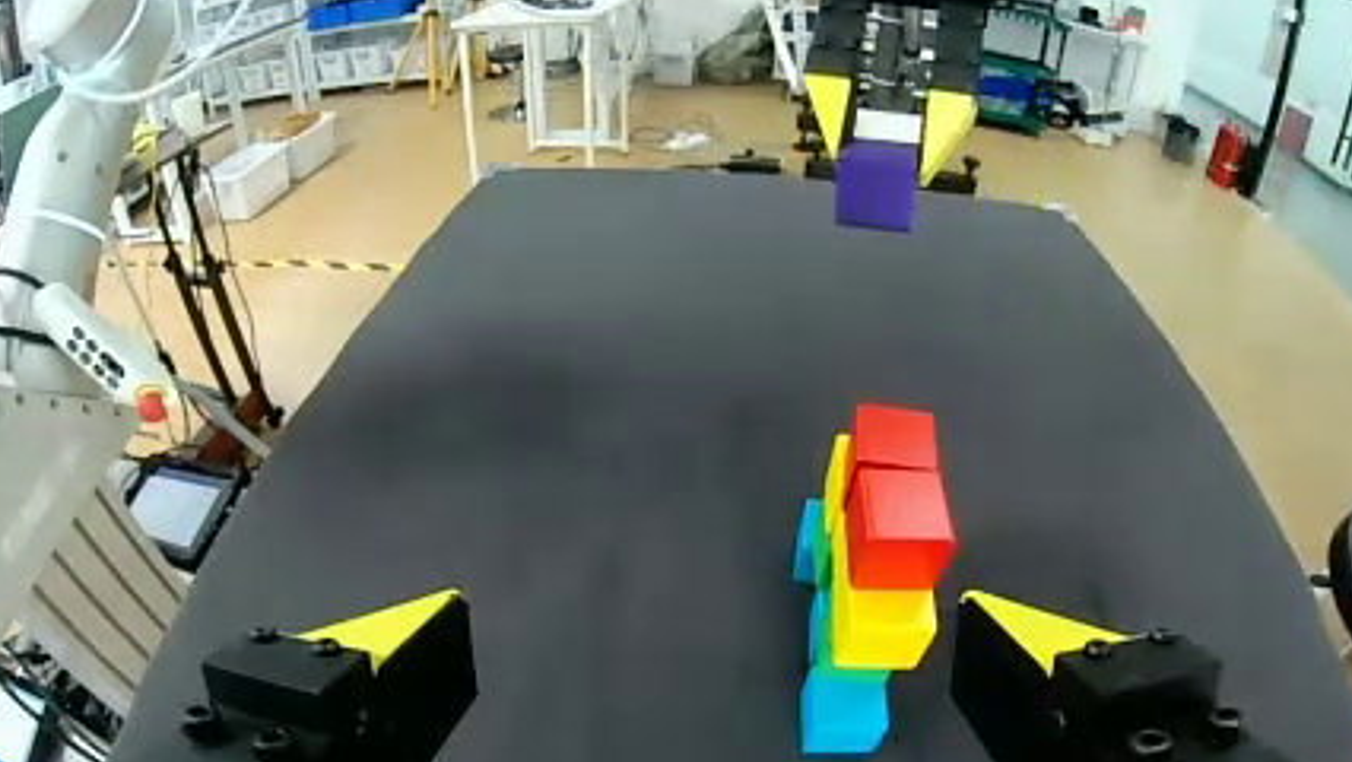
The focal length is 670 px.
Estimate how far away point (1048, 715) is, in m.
0.069
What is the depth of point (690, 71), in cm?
388.5
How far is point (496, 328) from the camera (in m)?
0.474
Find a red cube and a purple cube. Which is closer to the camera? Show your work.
Red cube: at (896, 515), depth ≈ 20.7 cm
Purple cube: at (877, 169), depth ≈ 24.5 cm
Depths: 20.7 < 24.5
Closer to the camera: red cube
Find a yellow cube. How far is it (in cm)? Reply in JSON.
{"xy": [883, 630], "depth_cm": 20.8}
